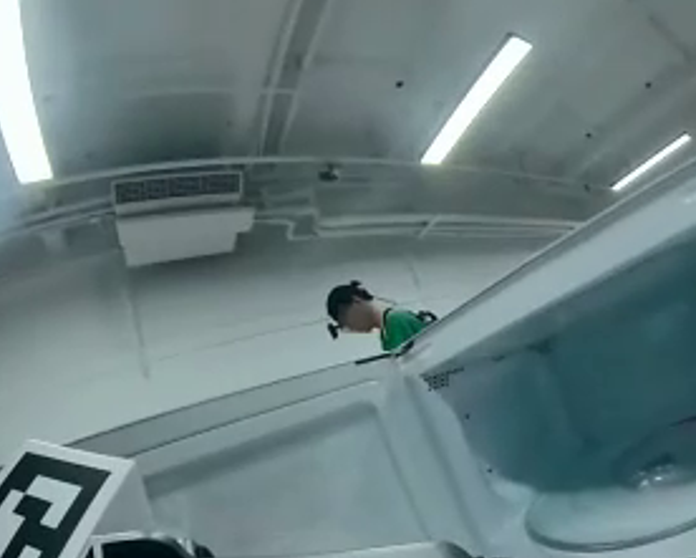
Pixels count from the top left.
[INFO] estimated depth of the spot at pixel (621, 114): 3.89 metres
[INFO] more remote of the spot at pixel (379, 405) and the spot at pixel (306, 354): The spot at pixel (306, 354)
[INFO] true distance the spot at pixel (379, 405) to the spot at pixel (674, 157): 5.96 metres
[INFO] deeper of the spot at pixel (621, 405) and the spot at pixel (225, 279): The spot at pixel (225, 279)
